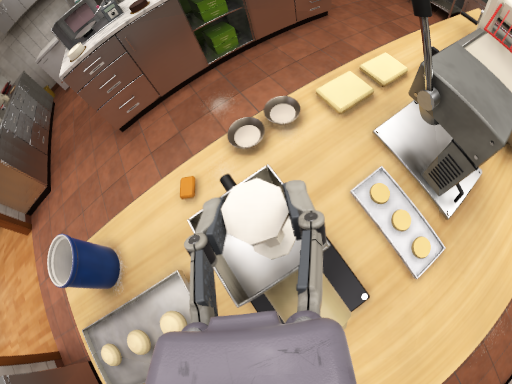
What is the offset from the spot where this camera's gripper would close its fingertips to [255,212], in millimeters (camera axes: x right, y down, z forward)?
(0, -2, -5)

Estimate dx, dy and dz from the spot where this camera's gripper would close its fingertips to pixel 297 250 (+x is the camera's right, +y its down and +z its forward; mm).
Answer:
(50, 57, 139)

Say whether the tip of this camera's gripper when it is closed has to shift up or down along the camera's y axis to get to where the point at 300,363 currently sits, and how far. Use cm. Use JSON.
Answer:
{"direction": "down", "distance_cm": 2.5}

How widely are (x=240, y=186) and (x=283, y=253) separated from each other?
0.088m

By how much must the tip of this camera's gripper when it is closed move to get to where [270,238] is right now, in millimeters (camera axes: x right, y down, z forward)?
(8, 11, -11)

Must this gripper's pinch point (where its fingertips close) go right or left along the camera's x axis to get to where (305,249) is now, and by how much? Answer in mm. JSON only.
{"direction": "right", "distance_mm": 19}

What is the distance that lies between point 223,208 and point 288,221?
87mm

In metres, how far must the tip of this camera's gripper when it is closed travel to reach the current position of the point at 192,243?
0.040

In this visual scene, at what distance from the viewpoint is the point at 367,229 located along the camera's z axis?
441mm

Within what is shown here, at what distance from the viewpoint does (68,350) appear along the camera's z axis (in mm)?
1308

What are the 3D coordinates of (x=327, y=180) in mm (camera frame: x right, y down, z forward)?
(157, -25, 494)

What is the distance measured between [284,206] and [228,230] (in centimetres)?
3.2

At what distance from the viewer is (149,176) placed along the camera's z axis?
171.1 centimetres

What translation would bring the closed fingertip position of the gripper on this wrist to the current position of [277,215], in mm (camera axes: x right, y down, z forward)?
(12, 0, -8)

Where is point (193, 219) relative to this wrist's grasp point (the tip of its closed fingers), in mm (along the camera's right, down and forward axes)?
(-69, 18, 123)

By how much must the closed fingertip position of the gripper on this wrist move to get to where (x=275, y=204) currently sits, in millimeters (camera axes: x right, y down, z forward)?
(11, -6, -6)

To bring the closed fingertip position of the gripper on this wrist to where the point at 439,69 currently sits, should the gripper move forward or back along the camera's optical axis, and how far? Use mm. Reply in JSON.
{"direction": "forward", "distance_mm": 129}

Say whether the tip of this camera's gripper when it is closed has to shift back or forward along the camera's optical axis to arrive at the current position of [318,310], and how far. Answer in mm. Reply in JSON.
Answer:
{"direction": "back", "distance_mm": 63}

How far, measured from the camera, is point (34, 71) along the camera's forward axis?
2422mm

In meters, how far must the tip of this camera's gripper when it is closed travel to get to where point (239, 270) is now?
0.168
